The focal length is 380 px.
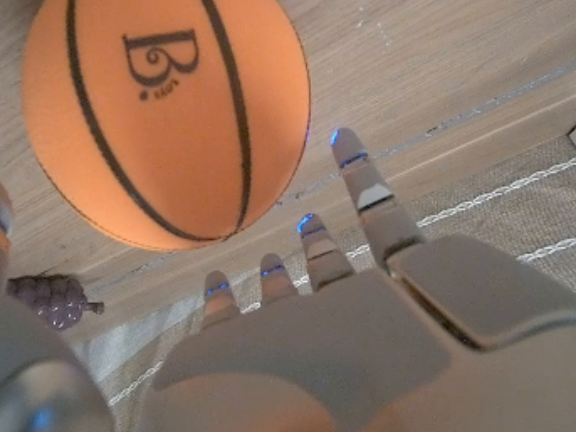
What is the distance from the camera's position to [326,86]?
0.291 m

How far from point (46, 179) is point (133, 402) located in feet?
2.126

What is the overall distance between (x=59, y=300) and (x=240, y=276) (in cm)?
36.4

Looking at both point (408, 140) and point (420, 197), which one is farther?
point (420, 197)

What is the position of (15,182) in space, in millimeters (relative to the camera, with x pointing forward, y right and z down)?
(261, -197, -23)

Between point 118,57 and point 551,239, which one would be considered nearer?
point 118,57

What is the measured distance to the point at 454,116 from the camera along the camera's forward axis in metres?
0.425

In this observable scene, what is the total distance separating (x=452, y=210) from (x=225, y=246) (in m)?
0.403

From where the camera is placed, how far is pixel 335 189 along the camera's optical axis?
0.495 meters

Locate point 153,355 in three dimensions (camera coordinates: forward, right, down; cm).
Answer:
(78.0, -28.2, 26.7)

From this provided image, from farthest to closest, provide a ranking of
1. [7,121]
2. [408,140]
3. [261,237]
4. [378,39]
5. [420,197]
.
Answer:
[420,197] > [261,237] > [408,140] > [378,39] > [7,121]

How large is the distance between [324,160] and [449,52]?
0.495 ft

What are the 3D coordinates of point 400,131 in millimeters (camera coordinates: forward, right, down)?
(410, 120, -84)

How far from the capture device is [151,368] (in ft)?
2.546

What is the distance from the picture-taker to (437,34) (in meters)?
0.282

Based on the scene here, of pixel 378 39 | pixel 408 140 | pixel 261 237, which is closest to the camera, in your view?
pixel 378 39

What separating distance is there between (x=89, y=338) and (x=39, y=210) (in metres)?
0.609

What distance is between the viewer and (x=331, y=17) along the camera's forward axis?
23.0 cm

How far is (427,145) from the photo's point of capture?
18.69 inches

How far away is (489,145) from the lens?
1.833 feet

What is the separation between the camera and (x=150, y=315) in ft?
2.599

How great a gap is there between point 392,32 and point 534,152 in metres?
0.528
